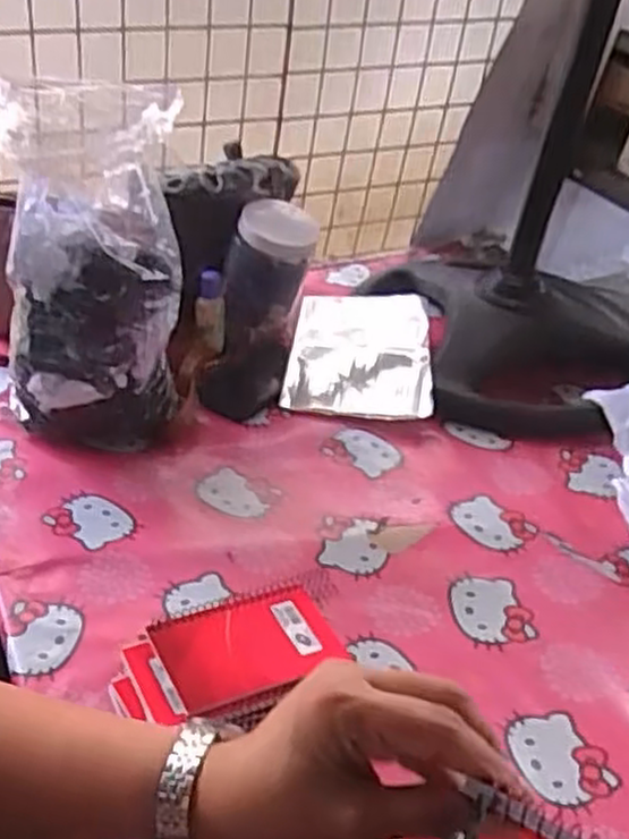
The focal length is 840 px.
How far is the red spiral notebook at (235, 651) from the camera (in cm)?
62.4
